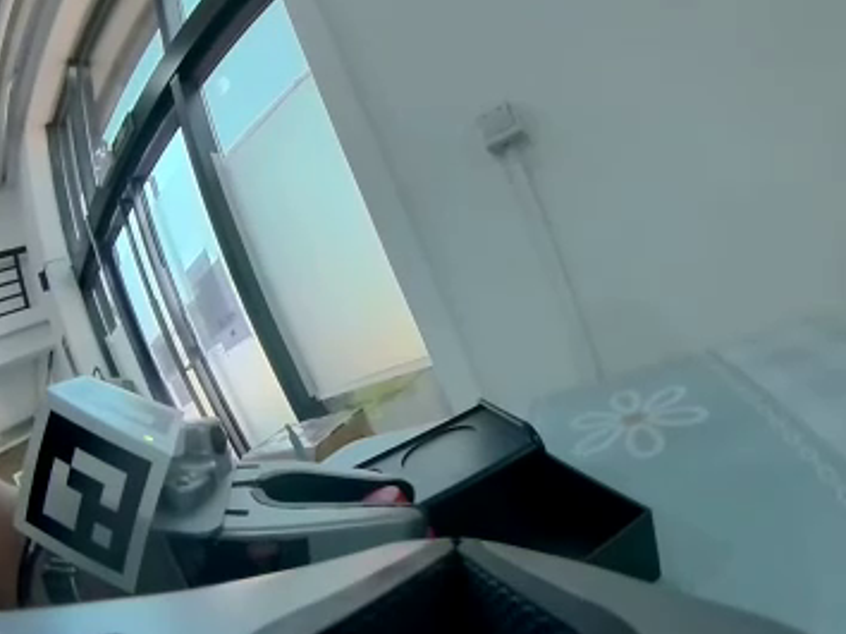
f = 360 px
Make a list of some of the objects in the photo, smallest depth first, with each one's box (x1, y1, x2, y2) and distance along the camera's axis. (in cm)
1. white power socket: [476, 103, 528, 156], 65.5 cm
2. brown cardboard box: [246, 409, 373, 462], 109.2 cm

